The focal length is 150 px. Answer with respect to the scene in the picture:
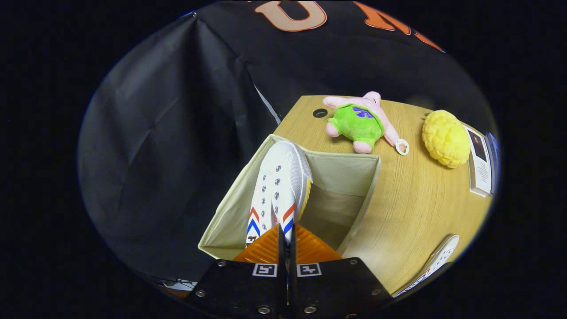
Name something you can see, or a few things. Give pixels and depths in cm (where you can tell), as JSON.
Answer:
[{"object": "white card", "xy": [480, 166]}, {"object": "open beige fabric storage box", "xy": [354, 177], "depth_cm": 23.1}, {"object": "yellow bumpy plush", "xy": [445, 138]}, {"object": "white canvas shoe", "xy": [279, 186]}, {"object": "wooden table", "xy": [412, 208]}]

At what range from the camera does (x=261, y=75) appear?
0.69 metres

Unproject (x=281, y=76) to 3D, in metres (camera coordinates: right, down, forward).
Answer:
(-0.032, -0.559, 0.658)

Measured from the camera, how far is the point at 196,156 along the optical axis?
0.61m

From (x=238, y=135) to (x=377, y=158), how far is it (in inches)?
30.05

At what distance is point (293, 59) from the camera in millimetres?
519

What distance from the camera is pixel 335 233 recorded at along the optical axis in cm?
27.1

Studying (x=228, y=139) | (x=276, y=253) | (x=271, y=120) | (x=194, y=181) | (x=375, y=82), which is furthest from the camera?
(x=271, y=120)

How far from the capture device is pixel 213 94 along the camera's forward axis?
0.58 meters

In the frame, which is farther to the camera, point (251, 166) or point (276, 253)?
point (251, 166)

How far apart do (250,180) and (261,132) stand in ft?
2.42

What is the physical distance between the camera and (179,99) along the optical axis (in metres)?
0.46

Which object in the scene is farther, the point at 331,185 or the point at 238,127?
the point at 238,127

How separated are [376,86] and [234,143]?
2.621 ft

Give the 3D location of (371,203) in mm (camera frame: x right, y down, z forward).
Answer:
(189, 98, 276)

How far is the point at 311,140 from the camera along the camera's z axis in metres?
0.45

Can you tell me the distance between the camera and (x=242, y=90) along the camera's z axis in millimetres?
680

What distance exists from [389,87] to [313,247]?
689mm
